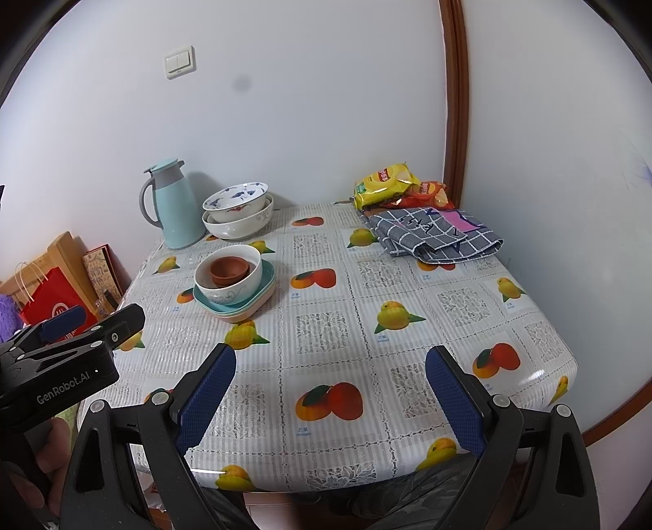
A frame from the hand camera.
| depth to point (172, 267) | 53 centimetres. |
| which nearer point (428, 412) or the nested bowls seen at (241, 212) | Point (428, 412). |
| Distance (the nested bowls seen at (241, 212), point (428, 412)) | 54 centimetres. |
| depth to point (476, 228) | 51 centimetres. |
| point (476, 364) camera distance | 30 centimetres. |
| point (389, 417) observed depth | 26 centimetres. |
